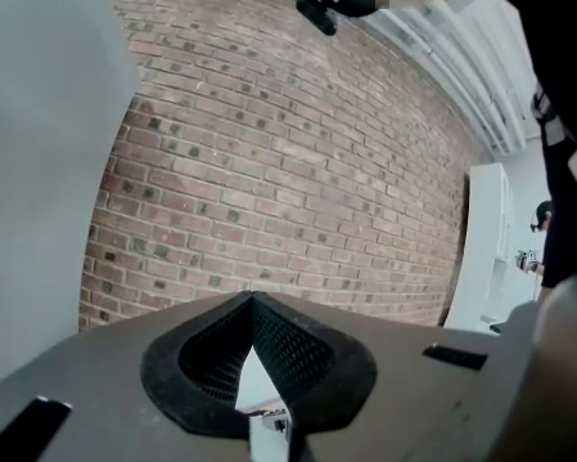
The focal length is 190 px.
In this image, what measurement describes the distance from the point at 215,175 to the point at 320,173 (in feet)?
1.316

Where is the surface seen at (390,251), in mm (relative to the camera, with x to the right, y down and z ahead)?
(506, 110, 959)

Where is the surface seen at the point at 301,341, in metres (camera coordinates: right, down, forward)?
(0.007, 0.047, 0.080)

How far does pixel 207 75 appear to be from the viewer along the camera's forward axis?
1.688 feet

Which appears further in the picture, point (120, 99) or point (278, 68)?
point (278, 68)

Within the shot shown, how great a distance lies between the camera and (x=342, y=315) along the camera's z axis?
9.5cm

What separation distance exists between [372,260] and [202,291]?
2.422 ft

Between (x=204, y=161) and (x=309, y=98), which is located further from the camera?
(x=309, y=98)

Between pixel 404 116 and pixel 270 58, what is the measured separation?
0.811 meters

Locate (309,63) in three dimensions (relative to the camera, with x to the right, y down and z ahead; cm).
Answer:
(12.4, -71.7, 67.4)

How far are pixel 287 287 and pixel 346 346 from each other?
2.275 feet

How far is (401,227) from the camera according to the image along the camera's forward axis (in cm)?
98.1

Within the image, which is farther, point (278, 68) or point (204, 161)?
point (278, 68)

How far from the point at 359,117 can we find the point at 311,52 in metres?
0.375

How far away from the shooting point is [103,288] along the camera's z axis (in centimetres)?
46.8

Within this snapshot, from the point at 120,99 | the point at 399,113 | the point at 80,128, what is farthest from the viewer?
the point at 399,113

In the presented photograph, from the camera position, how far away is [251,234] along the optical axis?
0.657 m

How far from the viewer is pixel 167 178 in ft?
1.698

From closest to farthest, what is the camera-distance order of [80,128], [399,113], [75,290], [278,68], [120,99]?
[80,128] → [120,99] → [75,290] → [278,68] → [399,113]

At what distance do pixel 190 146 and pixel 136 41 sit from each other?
1.686 ft

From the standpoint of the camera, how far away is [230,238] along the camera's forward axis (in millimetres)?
629

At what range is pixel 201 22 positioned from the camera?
45.9 cm

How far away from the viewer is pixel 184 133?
517 millimetres
